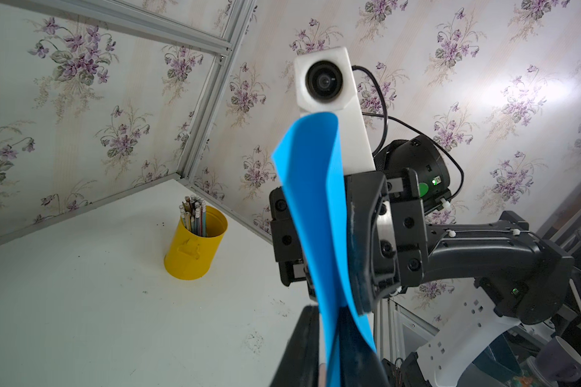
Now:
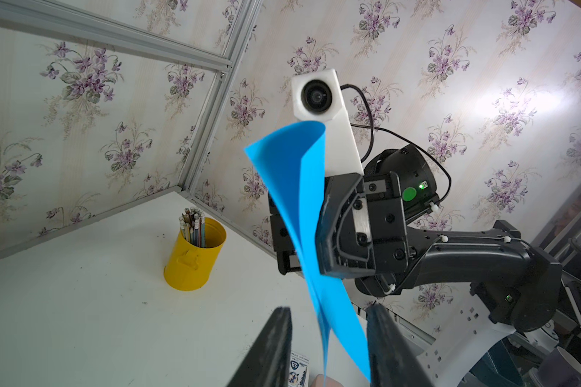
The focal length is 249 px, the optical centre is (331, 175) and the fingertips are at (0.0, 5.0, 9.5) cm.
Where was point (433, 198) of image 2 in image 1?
[445, 194]
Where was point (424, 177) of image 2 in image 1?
[438, 172]
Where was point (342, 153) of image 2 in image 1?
[357, 148]
